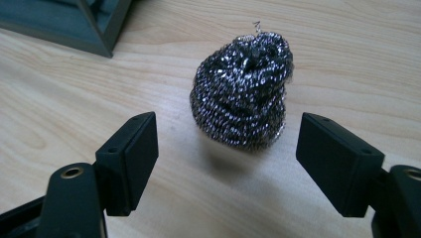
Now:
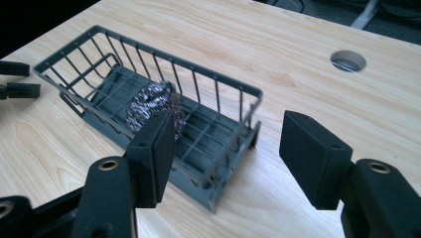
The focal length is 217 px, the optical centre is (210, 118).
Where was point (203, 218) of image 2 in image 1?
[97, 65]
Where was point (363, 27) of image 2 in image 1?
out of view
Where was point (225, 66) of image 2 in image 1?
out of view
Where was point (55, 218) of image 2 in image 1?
on the gripper
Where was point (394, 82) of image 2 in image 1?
out of view
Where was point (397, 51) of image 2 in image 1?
out of view
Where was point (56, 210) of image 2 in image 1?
on the gripper
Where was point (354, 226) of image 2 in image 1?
on the gripper
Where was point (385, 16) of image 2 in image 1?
out of view
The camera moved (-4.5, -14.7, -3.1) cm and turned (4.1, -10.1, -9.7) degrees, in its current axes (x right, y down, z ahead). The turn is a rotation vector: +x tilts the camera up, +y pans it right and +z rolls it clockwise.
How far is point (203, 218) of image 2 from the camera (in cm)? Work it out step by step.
Match in image 1: (97, 65)
Lens distortion: small
Corrected for the turn = (97, 65) rotated by (-4.1, 10.1, 9.7) degrees = (151, 71)
Parallax in y = 71 - 218 = -147 px
Pixels from centre = 71 - 118 = -47 px
Depth = (focal length * move down - pixels from centre * move ahead) / parallax = (217 * (-14.7) - (-47) * (-3.1)) / (-147) = (-3189.9 - 145.7) / (-147) = -3335.6 / (-147) = 22.7 cm
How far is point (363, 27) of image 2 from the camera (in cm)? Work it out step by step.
Match in image 1: out of view, so can't triangulate
Estimated depth ~ 129.6 cm
